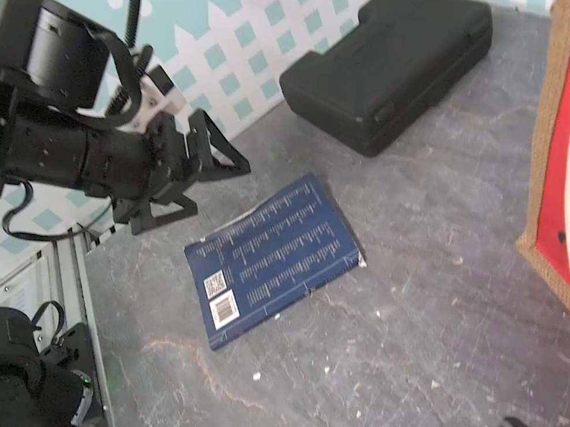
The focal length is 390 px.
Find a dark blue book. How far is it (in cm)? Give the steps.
Pixel: (288, 247)
Endpoints: (199, 297), (341, 216)
Apparent size = sqrt((341 - 199)^2 + (297 - 216)^2) = 163 px
Physical size: about 18.6 cm
Distance = focal length * physical size / apparent size = 390 * 18.6 / 163 = 44.5 cm
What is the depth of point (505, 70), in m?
0.499
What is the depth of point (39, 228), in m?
0.627
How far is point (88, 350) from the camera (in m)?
0.473
